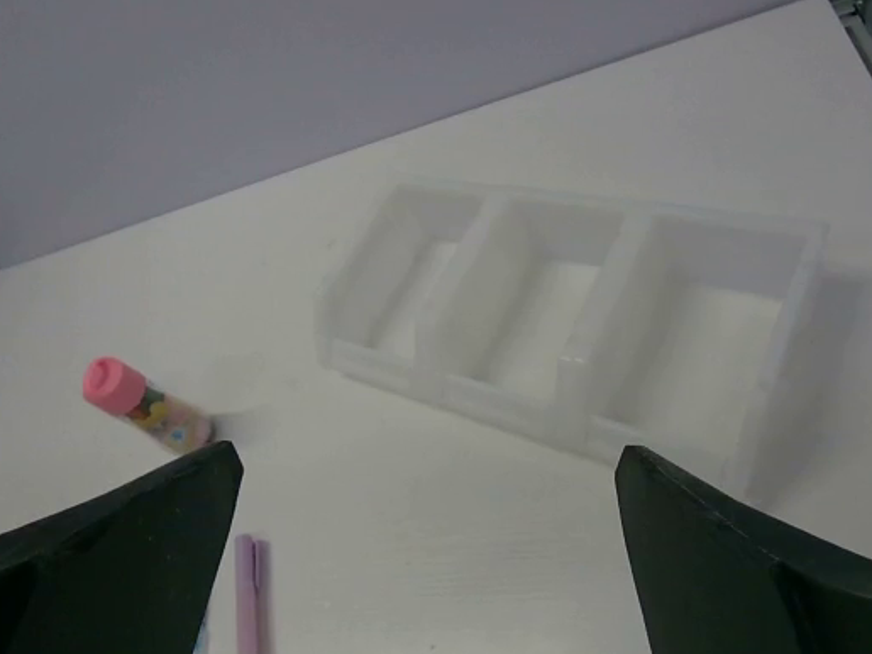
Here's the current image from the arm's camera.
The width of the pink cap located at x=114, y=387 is 4.8 cm.
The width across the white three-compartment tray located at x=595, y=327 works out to 18.7 cm.
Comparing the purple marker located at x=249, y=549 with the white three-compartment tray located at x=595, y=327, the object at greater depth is the purple marker.
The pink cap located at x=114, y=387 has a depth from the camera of 53.3 cm.
